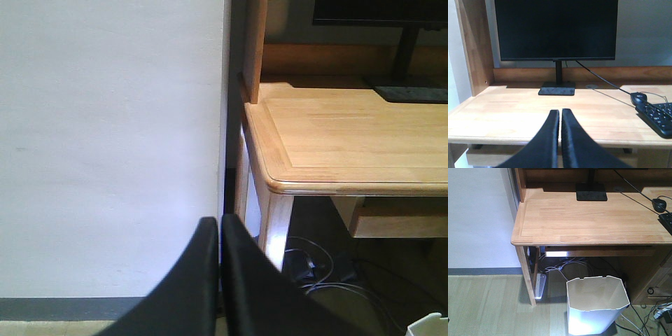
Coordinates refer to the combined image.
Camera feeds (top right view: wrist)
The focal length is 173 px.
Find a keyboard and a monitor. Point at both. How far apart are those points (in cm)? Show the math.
Keyboard: at (658, 117), depth ≈ 54.5 cm
Monitor: at (557, 29), depth ≈ 78.8 cm
Offset across the image ≈ 46.8 cm
Depth offset = 78.8 − 54.5 = 24.3 cm
Straight-line distance = √(offset across the image² + depth offset²) = √(46.8² + 24.3²) = 52.7 cm
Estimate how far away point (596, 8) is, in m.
0.755
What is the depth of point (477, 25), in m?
0.833
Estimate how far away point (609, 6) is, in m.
0.750
